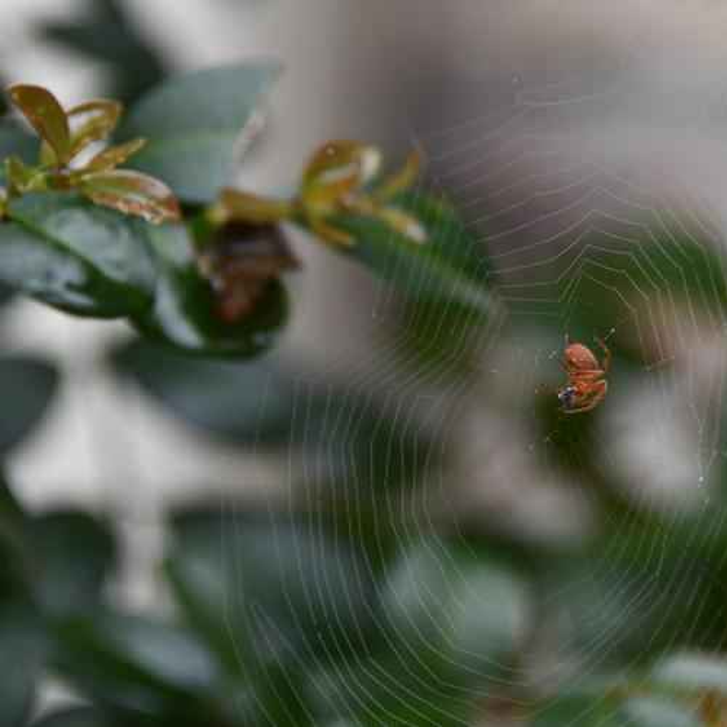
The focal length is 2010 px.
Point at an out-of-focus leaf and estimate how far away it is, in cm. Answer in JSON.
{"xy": [266, 586], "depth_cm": 21.5}
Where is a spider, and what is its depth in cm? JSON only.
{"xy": [582, 377], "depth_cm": 20.1}
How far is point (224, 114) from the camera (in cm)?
16.8
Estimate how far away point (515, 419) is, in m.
0.234
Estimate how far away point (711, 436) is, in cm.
23.2
